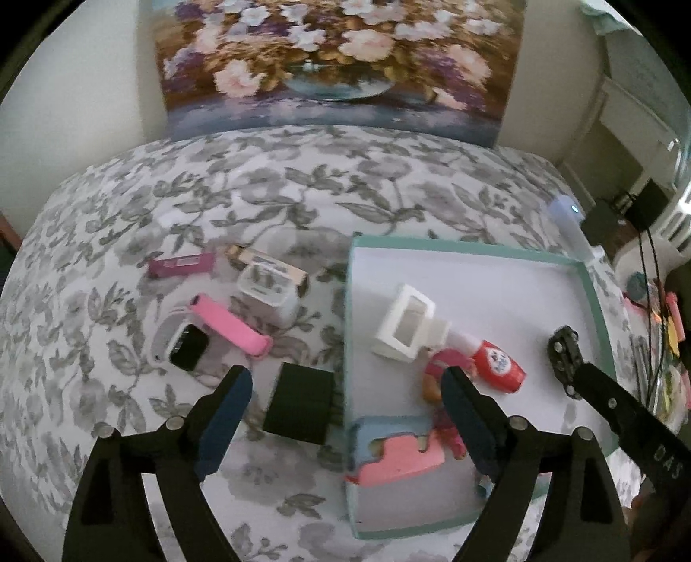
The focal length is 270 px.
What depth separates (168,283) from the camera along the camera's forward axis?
227mm

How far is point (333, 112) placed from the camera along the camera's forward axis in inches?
13.70

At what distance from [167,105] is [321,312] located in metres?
0.468

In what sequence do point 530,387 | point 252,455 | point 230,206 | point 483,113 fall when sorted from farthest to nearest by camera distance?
point 483,113
point 230,206
point 530,387
point 252,455

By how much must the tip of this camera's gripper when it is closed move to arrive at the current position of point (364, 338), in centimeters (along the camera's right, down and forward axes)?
(1.6, -0.2, 7.8)

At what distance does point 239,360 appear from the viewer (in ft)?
0.652

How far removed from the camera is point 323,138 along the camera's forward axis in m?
0.343

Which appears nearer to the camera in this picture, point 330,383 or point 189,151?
point 330,383

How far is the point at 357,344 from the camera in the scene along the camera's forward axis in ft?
0.677

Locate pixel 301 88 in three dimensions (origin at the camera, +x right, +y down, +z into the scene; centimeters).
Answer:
(-6.7, -32.2, 31.3)

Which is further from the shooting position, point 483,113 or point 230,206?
point 483,113

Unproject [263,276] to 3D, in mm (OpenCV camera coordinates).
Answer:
(-59, -15, 188)

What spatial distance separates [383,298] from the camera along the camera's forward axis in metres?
0.224

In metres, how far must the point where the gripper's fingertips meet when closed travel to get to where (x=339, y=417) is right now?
0.076

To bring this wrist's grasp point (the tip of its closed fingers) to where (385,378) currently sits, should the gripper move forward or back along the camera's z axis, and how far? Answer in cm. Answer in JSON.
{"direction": "forward", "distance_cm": 6.4}

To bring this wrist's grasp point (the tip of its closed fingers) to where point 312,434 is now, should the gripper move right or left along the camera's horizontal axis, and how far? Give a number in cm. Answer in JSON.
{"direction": "left", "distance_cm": 2.0}

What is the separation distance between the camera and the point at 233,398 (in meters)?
0.090

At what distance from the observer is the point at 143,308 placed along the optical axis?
213 millimetres

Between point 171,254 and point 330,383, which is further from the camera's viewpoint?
point 171,254

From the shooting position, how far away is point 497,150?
1.227 feet

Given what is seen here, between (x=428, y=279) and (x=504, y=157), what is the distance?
13.58 inches

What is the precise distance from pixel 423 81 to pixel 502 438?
445 mm

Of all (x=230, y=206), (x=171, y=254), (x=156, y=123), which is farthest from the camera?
(x=156, y=123)

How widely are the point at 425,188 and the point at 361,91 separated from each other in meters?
0.196

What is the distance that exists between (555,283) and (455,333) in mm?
170

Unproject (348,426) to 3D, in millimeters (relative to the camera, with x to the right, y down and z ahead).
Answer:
(3, 83, 155)

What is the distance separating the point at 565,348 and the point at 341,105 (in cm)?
43.7
